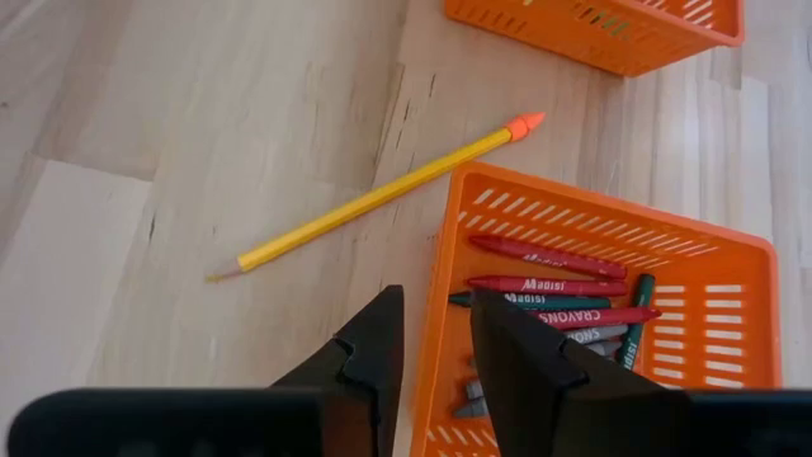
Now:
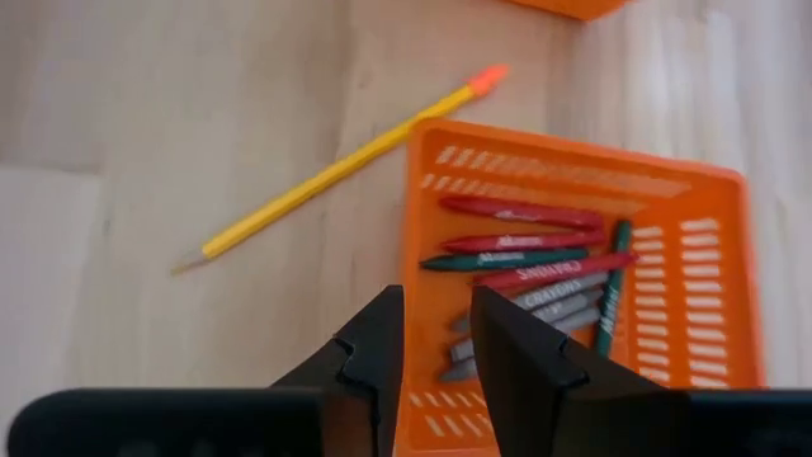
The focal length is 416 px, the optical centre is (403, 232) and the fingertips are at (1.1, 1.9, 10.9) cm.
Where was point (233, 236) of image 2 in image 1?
[270, 251]
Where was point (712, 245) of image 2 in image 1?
[735, 310]
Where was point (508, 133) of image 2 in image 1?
[542, 183]
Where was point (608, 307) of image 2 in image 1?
[625, 360]
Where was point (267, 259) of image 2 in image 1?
[299, 277]
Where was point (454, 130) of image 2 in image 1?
[493, 175]
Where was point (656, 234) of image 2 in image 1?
[679, 292]
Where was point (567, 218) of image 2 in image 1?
[592, 267]
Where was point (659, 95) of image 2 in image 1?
[689, 156]
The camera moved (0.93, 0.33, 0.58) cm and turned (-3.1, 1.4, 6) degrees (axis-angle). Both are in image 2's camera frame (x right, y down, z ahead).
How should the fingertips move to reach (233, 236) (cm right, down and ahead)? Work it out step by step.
In image 1: (270, 251)
Lens distortion: small
With the camera's turn undone = (270, 251) rotated by (3.1, -1.4, -6) degrees = (261, 243)
Disparity in x = 261 - 233 = 28 px
Pixels from centre = 261 - 403 = -142 px
Depth = (focal length × move right - pixels from centre × move ahead) / disparity = (416 × 0.93 - (-142) × 0.58) / 28 = (386.88 - (-82.36)) / 28 = 469.24 / 28 = 16.8 cm
Right of the camera = (x - centre x) × depth / focal length = (233 - 403) × 16.8 / 416 = -6.9 cm
Down from the camera = (y - centre y) × depth / focal length = (236 - 232) × 16.8 / 416 = 0.2 cm
Offset = (right, down, depth) - fingertips = (-6.9, 0.2, 16.8) - (1.1, 1.9, 10.9) = (-8.0, -1.7, 5.9) cm
Would closing now pinch that exact spot? no
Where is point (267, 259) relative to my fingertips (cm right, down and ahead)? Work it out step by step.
In image 1: (299, 277)
Lens distortion: small
With the camera's turn undone = (299, 277) rotated by (3.1, -1.4, -6) degrees = (293, 266)
Disparity in x = 293 - 267 = 26 px
Pixels from centre = 293 - 403 = -110 px
Depth = (focal length × move right - pixels from centre × move ahead) / disparity = (416 × 0.93 - (-110) × 0.58) / 26 = (386.88 - (-63.8)) / 26 = 450.68 / 26 = 17.3 cm
Right of the camera = (x - centre x) × depth / focal length = (267 - 403) × 17.3 / 416 = -5.7 cm
Down from the camera = (y - centre y) × depth / focal length = (259 - 232) × 17.3 / 416 = 1.1 cm
Offset = (right, down, depth) - fingertips = (-5.7, 1.1, 17.3) - (1.1, 1.9, 10.9) = (-6.8, -0.8, 6.4) cm
Would closing now pinch that exact spot? no
